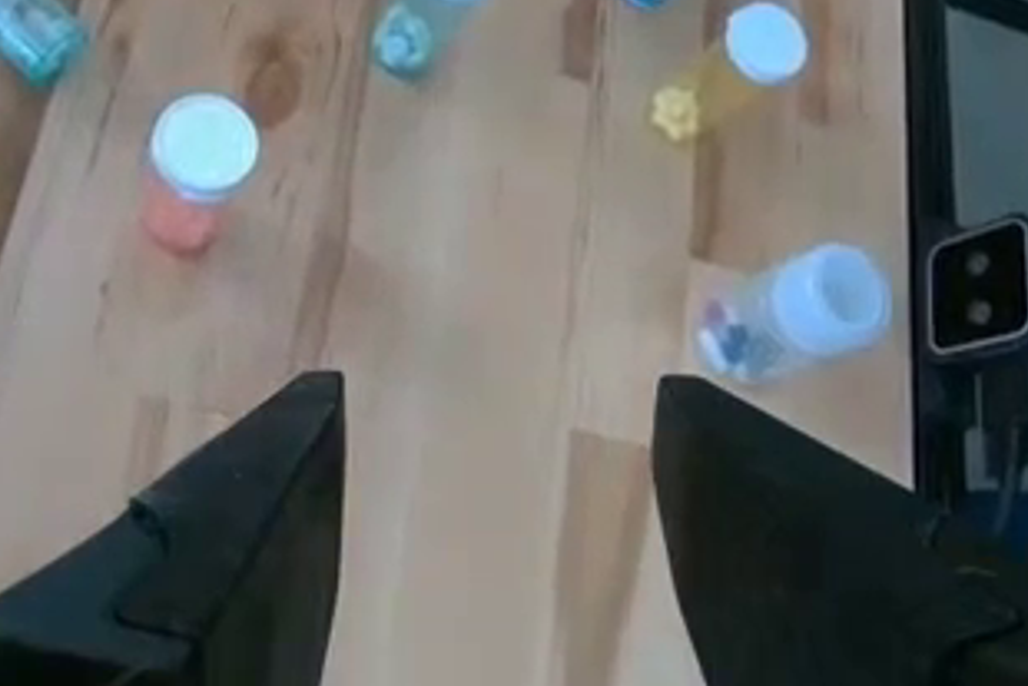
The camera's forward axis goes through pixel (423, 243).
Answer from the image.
[request] Find the small white-capped bottle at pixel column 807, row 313 in the camera frame (x right, y up, z backward) and report its coordinates in cm.
[reply] (11.5, -2.1, -32.1)
